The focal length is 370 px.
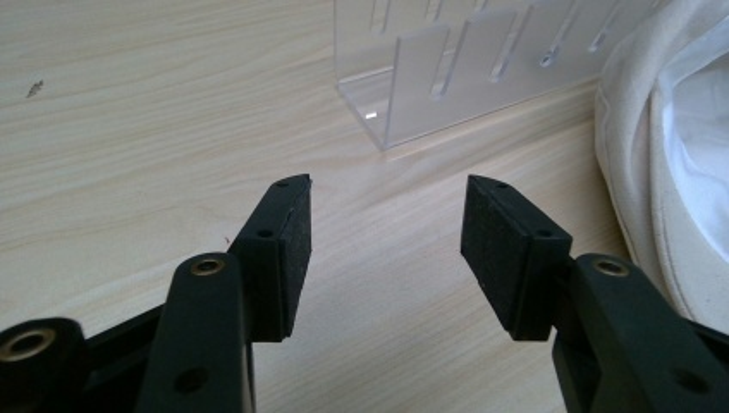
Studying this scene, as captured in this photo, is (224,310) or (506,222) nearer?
(224,310)

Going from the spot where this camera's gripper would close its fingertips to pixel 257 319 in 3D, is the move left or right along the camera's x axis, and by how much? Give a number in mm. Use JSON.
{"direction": "left", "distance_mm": 34}

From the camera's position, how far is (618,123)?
175mm

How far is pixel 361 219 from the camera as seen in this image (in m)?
0.185

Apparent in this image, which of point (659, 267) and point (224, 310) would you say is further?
point (659, 267)

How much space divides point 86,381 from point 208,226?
121mm

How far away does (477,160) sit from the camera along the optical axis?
8.34 inches

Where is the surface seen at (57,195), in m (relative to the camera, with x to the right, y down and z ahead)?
(-0.149, -0.006, 0.179)

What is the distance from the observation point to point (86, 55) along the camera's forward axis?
0.786 ft

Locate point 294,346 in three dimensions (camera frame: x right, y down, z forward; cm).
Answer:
(-2.8, 5.6, 15.0)

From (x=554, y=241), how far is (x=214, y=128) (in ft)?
0.630

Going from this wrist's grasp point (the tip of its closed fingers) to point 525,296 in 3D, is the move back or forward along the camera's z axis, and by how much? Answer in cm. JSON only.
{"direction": "back", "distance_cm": 3.1}

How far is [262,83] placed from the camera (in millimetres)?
237

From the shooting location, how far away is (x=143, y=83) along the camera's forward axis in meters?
0.229

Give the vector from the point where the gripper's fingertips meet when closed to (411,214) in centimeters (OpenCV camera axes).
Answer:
(1.4, 0.2, 7.7)

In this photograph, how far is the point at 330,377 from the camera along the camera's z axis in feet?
0.476

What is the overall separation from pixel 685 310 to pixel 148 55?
1.040ft

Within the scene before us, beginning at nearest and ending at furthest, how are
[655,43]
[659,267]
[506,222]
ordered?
1. [506,222]
2. [659,267]
3. [655,43]

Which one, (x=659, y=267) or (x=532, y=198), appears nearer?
(x=659, y=267)

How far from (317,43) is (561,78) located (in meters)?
0.166

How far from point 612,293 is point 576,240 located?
137mm

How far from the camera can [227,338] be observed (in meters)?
0.056

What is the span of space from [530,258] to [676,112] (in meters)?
0.241

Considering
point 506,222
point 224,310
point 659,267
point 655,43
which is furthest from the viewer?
point 655,43

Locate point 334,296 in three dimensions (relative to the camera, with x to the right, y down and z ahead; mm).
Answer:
(-13, 39, 163)

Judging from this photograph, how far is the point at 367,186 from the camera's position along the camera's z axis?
7.75 inches

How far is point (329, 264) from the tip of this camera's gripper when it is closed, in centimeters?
6.9
